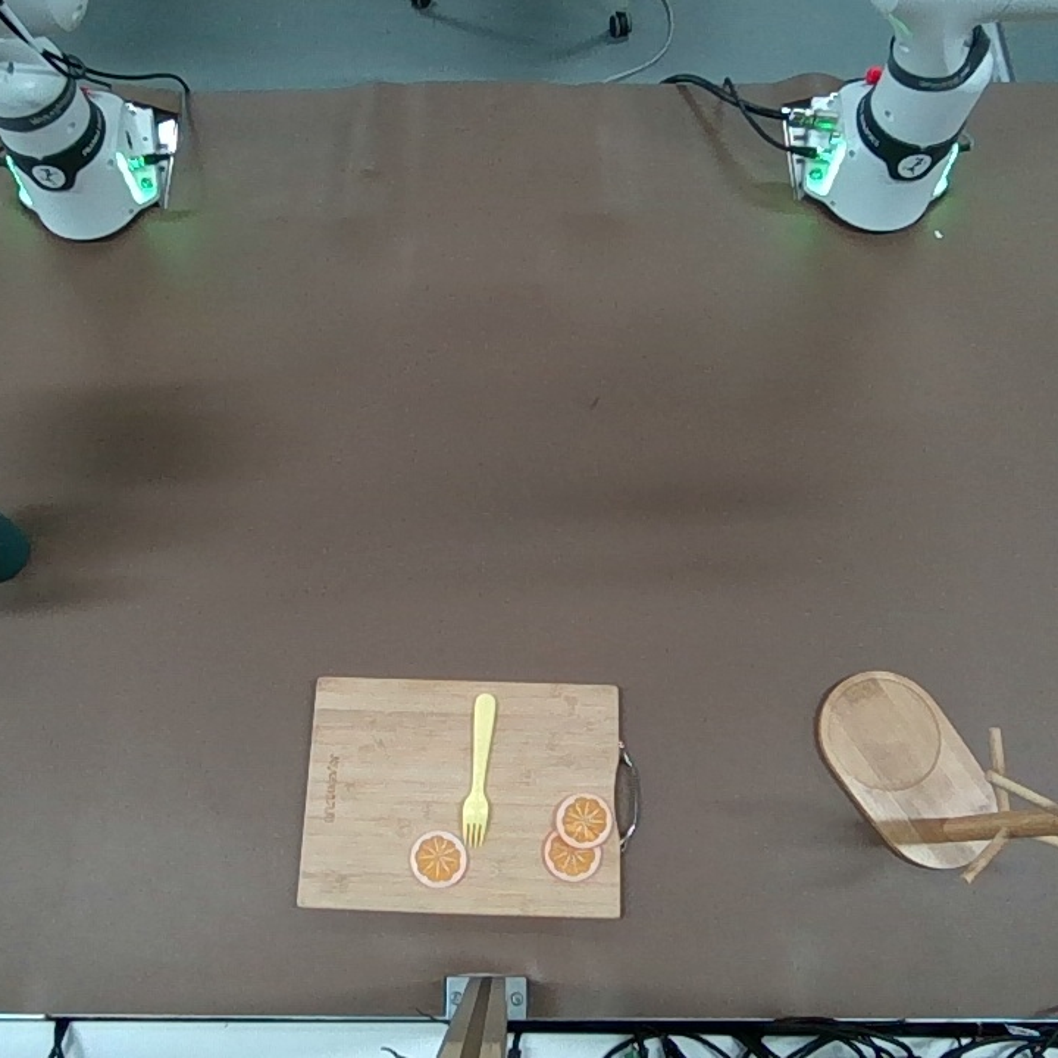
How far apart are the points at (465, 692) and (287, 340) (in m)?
0.511
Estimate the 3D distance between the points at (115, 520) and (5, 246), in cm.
43.9
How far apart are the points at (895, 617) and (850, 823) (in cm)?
23.6
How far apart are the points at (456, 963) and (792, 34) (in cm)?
238.3
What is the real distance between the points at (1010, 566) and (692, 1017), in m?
0.615
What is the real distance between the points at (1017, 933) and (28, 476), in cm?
120.4
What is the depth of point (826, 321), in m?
1.228
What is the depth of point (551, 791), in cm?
101.6
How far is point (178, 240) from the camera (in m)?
1.294
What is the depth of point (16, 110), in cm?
108.7
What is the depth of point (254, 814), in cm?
103.2
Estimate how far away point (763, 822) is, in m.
1.014
